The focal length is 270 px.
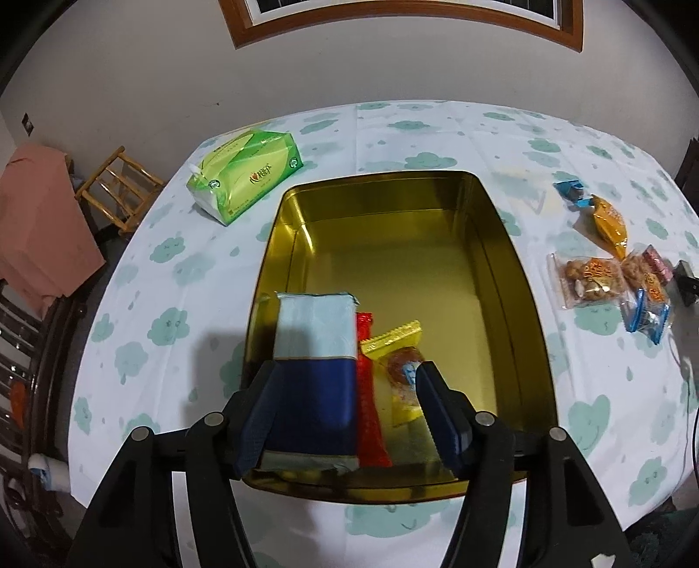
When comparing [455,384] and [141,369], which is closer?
[455,384]

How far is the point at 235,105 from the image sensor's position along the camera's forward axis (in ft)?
3.05

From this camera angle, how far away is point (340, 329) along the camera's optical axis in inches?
6.77

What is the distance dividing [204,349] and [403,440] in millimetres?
182

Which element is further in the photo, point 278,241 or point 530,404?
point 278,241

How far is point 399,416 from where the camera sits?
162 millimetres

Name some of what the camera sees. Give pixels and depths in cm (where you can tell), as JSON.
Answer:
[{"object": "yellow-edged clear packet", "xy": [399, 372]}, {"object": "blue-and-pale packet", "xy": [312, 376], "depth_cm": 15.7}, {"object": "gold tin", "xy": [503, 261], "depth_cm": 17.8}, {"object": "red packet", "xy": [368, 406], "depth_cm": 15.7}]

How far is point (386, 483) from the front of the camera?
14.1cm

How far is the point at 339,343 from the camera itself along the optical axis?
0.548 feet

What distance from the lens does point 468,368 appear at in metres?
0.17

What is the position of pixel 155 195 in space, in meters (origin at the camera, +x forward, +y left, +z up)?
(1.096, 1.031, 0.541)

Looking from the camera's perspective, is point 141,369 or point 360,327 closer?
point 360,327

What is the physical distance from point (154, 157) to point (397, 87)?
1.34 meters

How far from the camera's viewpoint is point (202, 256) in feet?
0.91

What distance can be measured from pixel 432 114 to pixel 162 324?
517 mm

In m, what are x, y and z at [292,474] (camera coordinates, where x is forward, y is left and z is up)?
(0.149, 0.037, -0.118)

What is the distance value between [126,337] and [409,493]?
0.33m

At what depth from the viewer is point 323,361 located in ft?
0.53
